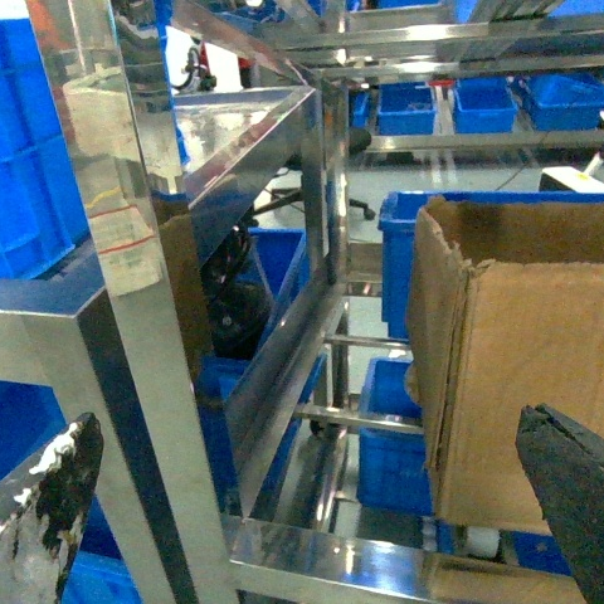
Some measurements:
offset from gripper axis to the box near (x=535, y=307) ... Right: 14.6 centimeters, down: 7.9 centimeters
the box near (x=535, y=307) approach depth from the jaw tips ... 18.3 centimeters
